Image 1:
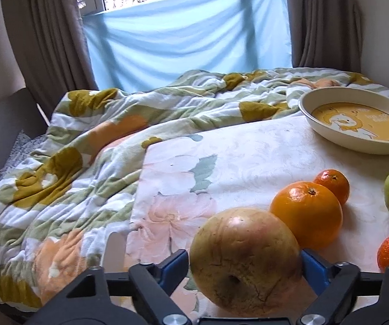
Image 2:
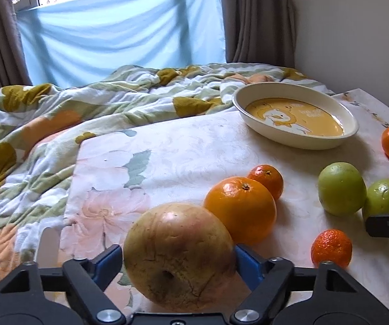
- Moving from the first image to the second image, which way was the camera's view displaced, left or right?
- Right.
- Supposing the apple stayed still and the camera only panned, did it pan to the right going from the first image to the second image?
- Yes.
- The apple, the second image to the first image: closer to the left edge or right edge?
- Right edge.
